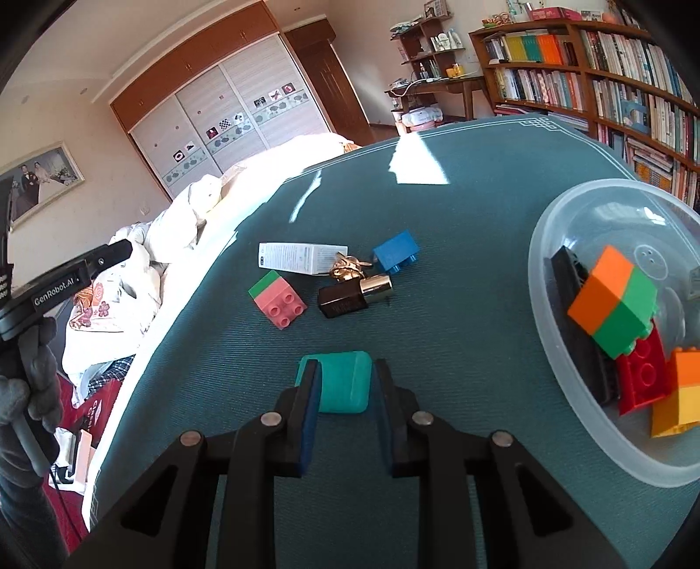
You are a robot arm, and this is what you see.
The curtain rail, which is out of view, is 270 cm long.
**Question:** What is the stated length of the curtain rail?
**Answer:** The curtain rail is stated to be 270 cm long.

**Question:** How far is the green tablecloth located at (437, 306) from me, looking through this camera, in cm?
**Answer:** 17.5

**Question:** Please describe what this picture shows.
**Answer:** A black two-fingered gripper is positioned over a dark green surface holding a teal case, toy bricks, a small dark bottle, a white box and a clear plastic container, with a bed, a wardrobe and bookshelves in the background.

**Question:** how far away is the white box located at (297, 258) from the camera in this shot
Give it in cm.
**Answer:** 21.8

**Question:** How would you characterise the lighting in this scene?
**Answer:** Bright daylight with overexposed sunlit patches

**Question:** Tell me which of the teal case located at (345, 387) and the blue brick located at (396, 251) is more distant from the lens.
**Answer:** blue brick

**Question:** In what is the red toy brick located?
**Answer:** In the clear plastic container

